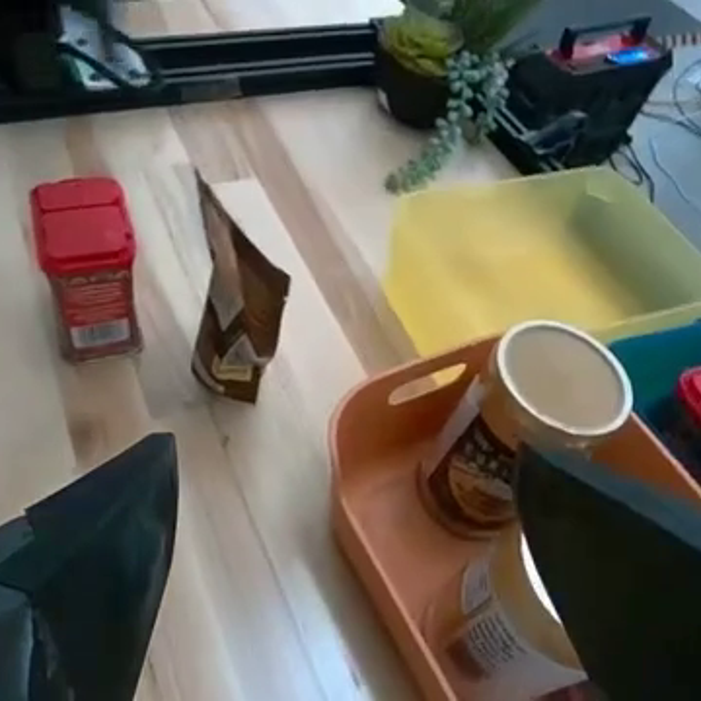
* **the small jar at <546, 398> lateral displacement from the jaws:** Right 3.6 inches
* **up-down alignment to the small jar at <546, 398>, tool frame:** Down 2.0 inches
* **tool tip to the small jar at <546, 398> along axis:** 5.4 inches
